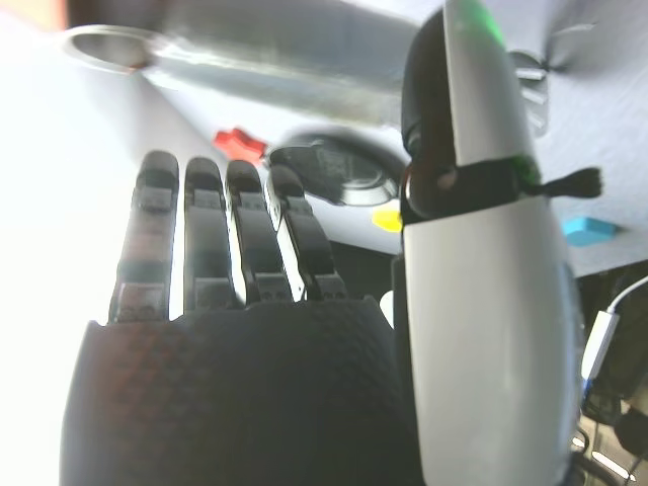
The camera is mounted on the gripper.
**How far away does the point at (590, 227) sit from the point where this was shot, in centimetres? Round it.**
32 cm.

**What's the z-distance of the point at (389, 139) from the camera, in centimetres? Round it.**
31 cm.

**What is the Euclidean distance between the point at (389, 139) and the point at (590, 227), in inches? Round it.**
9 in.

